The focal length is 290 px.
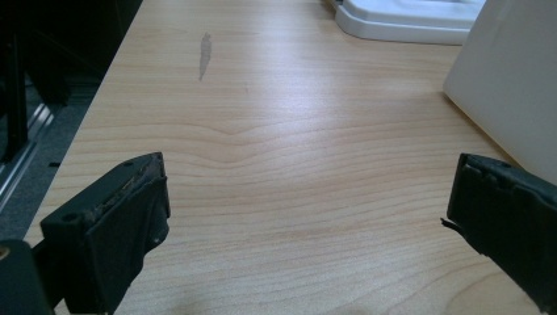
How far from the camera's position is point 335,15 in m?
0.361

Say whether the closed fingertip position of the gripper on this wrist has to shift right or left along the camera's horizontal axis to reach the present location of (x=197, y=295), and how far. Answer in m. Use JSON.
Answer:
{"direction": "left", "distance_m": 0.043}

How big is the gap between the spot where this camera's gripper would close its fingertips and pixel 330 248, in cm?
4.8

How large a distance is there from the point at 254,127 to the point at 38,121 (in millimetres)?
1094

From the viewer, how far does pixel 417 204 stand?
0.542ft

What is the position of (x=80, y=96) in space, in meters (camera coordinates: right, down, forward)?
(-0.766, -0.238, 1.095)

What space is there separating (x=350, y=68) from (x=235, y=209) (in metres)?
0.194

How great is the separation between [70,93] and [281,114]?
1191 millimetres

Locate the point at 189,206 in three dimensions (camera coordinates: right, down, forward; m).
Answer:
(-0.046, 0.025, 0.147)

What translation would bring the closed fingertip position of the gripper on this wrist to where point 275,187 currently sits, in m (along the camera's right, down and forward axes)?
(-0.012, 0.009, 0.049)

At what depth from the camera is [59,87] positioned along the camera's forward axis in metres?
0.998

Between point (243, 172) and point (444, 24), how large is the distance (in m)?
0.321

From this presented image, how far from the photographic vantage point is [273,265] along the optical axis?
0.130 metres

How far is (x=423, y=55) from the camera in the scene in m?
0.320

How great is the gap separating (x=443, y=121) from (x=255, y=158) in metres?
0.160

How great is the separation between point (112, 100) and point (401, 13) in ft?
1.022

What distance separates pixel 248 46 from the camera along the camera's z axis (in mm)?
287

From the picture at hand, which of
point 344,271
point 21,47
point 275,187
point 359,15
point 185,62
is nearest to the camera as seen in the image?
point 344,271

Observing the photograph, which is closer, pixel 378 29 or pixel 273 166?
pixel 273 166

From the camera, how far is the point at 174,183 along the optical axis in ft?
0.516

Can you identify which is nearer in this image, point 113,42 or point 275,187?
point 275,187

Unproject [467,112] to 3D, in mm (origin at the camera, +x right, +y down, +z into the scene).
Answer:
(155, -38, 233)

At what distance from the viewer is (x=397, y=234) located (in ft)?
0.490

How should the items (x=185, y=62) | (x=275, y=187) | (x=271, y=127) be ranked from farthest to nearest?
(x=185, y=62), (x=271, y=127), (x=275, y=187)

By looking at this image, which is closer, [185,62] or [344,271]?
[344,271]

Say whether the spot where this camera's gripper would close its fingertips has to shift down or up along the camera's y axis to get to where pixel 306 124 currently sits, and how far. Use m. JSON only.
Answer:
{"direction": "up", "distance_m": 0.032}

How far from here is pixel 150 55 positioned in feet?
0.828
